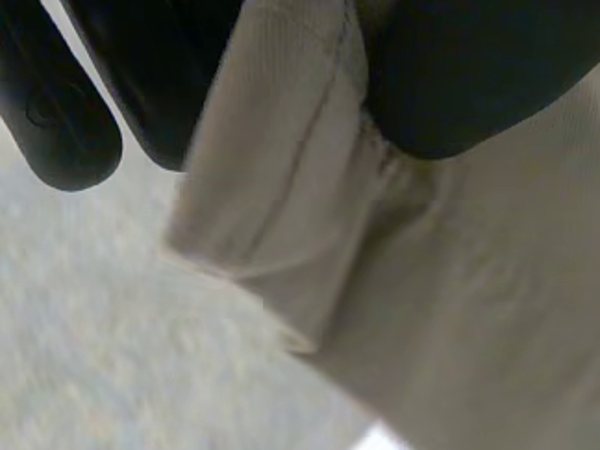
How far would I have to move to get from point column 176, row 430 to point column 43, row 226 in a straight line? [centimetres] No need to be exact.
23 centimetres
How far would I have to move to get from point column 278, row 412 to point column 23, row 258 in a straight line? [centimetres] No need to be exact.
29 centimetres
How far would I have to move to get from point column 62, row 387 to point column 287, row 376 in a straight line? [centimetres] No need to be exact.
22 centimetres
